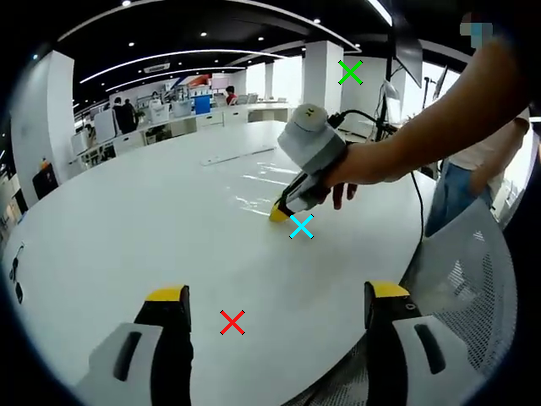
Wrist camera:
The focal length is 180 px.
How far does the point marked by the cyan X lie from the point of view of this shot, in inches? 12.6in
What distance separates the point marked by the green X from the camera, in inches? 142.6in
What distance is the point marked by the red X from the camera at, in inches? 6.8in
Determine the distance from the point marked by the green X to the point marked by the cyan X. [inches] 210.3in
